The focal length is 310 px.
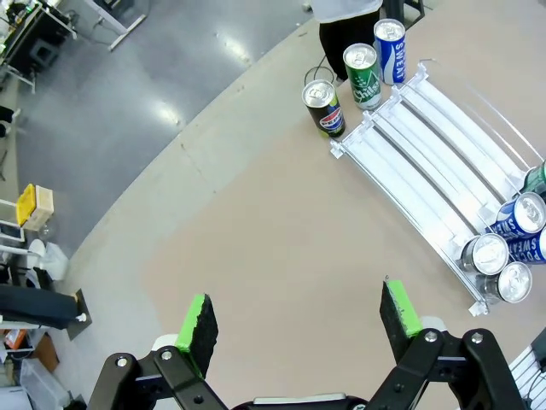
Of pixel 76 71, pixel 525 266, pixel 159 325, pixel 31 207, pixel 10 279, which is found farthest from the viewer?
pixel 76 71

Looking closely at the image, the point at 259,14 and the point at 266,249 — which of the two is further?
the point at 259,14

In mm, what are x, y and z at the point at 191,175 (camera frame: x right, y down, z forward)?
(-467, -186, 1743)

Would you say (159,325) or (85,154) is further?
(85,154)

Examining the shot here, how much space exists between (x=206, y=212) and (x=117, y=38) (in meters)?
2.876

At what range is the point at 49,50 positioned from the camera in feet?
9.392

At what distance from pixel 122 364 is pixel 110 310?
2050 millimetres

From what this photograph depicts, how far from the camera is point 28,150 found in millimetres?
2704

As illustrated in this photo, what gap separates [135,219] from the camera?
1.832 m

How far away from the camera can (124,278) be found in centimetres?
176.8

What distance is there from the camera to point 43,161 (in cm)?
250.0

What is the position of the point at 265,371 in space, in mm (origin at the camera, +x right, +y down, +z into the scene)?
(-12, 296, 505)

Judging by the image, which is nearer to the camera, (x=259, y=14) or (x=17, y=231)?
(x=259, y=14)

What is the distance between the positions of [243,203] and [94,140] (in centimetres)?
220.0

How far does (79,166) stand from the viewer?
220.0 centimetres

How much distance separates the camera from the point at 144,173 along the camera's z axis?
1886 millimetres

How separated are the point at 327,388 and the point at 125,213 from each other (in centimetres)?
178.5

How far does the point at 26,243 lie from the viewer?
2.337m

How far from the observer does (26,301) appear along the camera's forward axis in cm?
140.6

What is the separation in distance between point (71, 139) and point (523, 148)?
3.032 meters

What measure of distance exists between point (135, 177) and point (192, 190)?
50.3 cm

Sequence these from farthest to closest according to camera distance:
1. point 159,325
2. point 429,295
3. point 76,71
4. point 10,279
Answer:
point 76,71 > point 10,279 > point 159,325 > point 429,295

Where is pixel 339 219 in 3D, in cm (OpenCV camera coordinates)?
(11.5, 2.1, 51.5)
